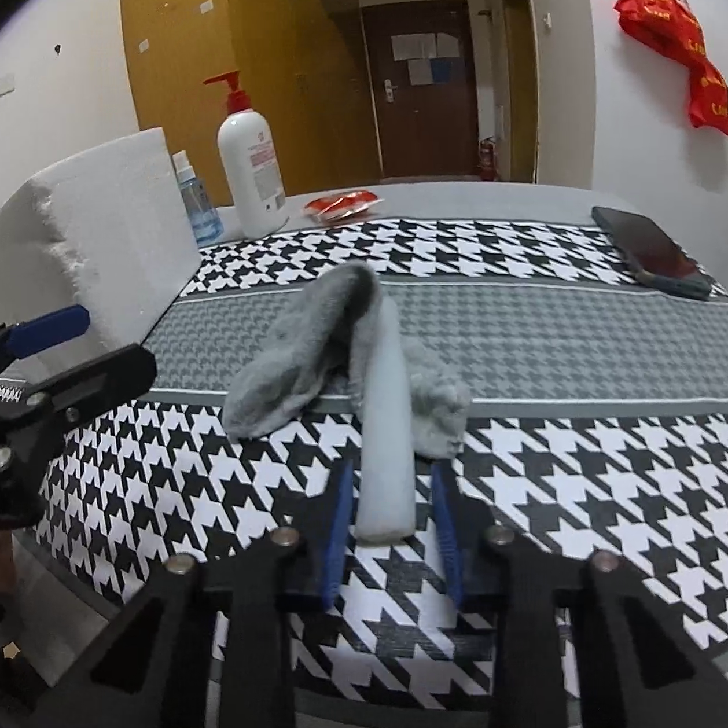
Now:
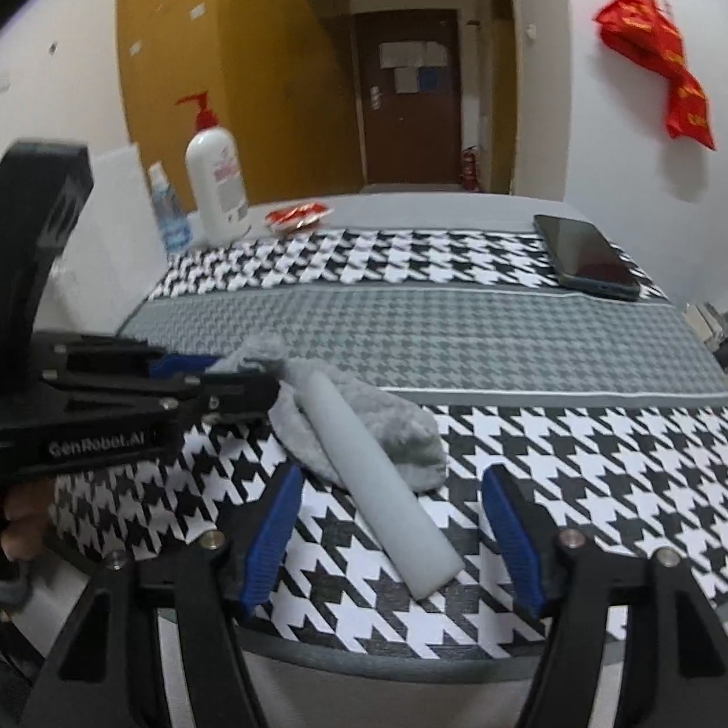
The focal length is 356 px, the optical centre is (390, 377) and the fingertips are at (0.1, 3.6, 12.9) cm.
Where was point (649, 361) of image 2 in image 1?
out of view
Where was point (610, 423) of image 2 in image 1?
[714, 431]
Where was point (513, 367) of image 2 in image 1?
[621, 373]
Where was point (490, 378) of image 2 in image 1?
[602, 385]
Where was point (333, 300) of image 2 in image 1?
[409, 296]
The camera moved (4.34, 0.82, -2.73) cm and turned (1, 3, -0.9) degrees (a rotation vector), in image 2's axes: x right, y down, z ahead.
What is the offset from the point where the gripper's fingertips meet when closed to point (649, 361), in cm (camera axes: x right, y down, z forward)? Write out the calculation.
Match in image 1: out of view, so can't triangulate
Depth ≈ 18.6 cm
Right of the camera ≈ 16.8 cm
Down from the camera ≈ -1.0 cm
Offset = (right, down, depth) − fingertips = (16.8, -1.0, 18.6) − (0.1, 3.6, 12.9) = (16.7, -4.6, 5.7) cm
Between the fingers? no
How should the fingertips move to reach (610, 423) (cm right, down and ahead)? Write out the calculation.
Match in image 1: (714, 431)
Lens distortion: too large to triangulate
Depth ≈ 15.5 cm
Right of the camera ≈ 11.2 cm
Down from the camera ≈ 2.3 cm
Offset = (right, down, depth) − fingertips = (11.2, 2.3, 15.5) − (0.1, 3.6, 12.9) = (11.1, -1.3, 2.6) cm
Between the fingers? no
